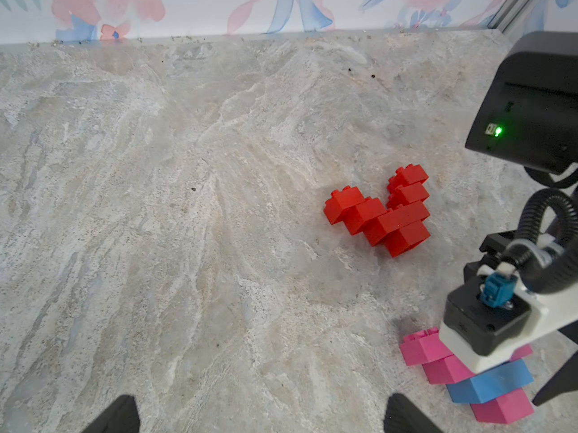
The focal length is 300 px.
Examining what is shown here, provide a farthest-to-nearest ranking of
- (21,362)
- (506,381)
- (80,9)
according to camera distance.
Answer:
(80,9) → (506,381) → (21,362)

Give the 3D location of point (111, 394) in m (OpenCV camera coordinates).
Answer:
(-0.136, 0.128, 0.212)

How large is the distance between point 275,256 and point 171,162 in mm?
151

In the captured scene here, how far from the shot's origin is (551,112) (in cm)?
19.2

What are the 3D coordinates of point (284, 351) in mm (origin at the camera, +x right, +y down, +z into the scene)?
(-5, 113, 262)

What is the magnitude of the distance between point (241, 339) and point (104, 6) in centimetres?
42.0

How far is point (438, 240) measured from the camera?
374mm

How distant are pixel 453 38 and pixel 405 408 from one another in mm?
699

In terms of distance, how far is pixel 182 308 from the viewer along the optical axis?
0.256 meters

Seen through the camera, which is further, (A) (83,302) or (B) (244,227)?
(B) (244,227)

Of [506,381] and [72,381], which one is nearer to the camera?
[72,381]

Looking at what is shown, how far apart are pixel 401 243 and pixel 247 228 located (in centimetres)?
16.2

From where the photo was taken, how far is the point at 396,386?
275 mm

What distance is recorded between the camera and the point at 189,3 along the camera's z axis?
0.423m

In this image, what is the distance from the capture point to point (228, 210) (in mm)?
315

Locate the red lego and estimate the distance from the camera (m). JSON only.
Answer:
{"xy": [378, 212], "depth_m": 0.327}

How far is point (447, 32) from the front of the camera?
62.2 cm

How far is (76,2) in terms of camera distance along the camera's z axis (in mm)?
361
